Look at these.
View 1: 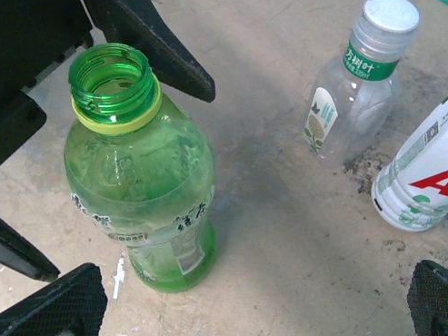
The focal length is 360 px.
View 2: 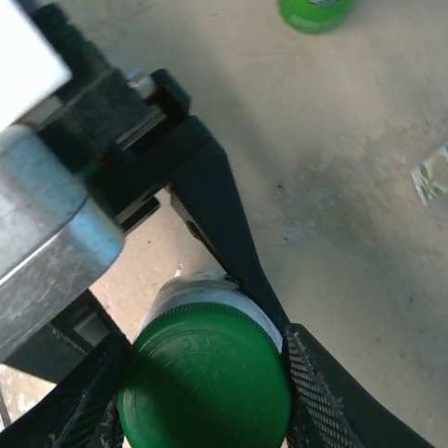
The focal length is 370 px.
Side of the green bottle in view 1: left.
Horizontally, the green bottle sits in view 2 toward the right.
